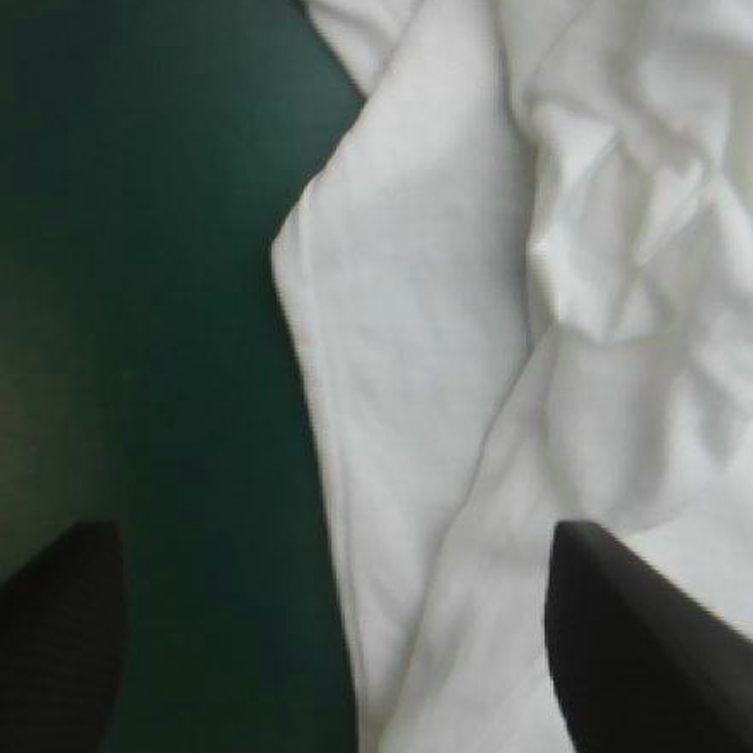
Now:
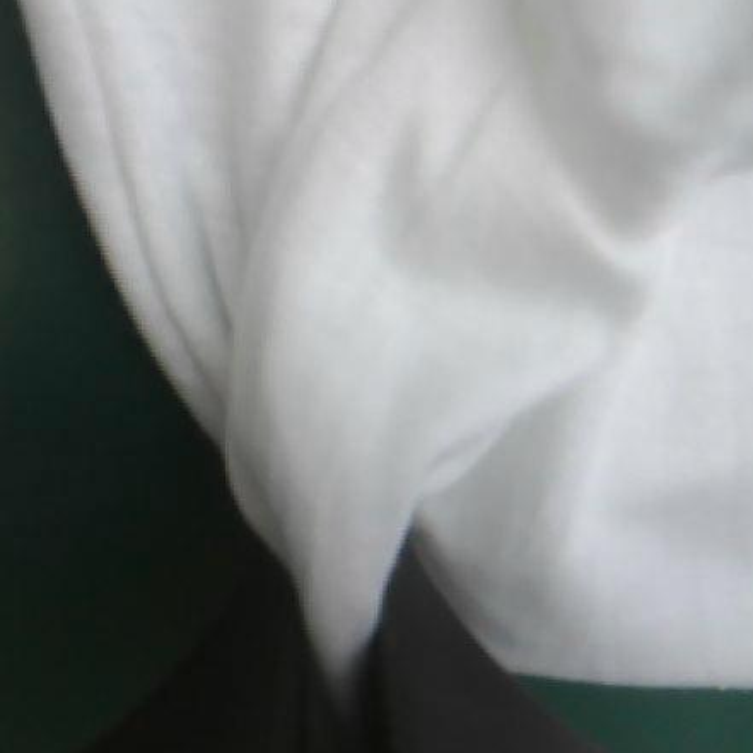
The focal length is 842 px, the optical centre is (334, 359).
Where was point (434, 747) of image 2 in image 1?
on the gripper
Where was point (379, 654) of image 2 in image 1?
on the gripper
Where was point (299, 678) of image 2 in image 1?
on the gripper
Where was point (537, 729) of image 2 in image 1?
on the gripper
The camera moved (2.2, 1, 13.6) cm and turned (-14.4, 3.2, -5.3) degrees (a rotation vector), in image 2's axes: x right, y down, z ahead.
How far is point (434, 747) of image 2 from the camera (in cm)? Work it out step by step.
In image 1: it moves with the camera, so can't triangulate
Estimated depth ≈ 6.7 cm
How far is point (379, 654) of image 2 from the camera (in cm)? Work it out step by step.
In image 1: it moves with the camera, so can't triangulate
Estimated depth ≈ 8.3 cm
